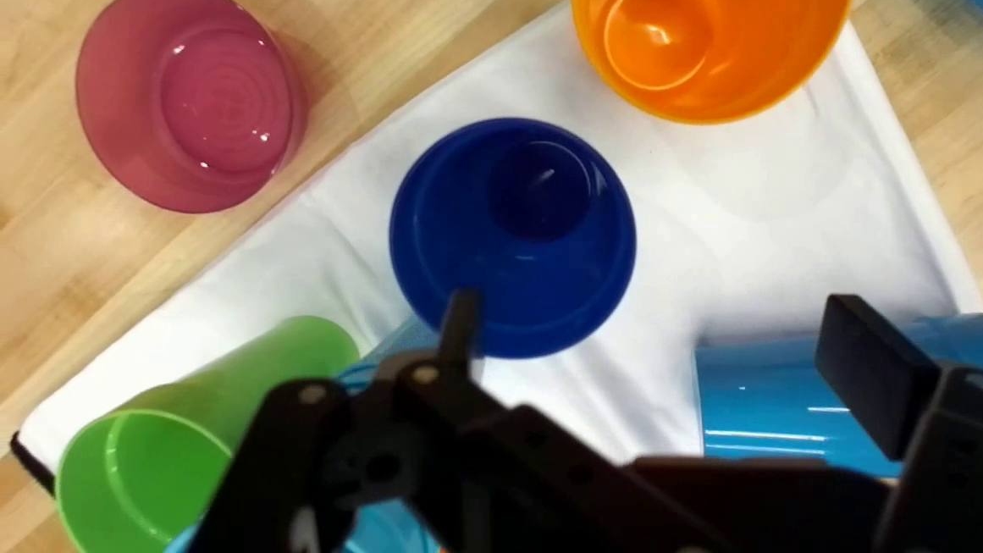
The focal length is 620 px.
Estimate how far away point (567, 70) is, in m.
0.351
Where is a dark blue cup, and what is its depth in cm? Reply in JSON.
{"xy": [516, 282], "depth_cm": 26.9}
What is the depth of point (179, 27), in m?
0.356
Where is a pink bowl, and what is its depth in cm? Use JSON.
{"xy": [190, 96], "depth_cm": 37.4}
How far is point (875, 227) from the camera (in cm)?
36.0
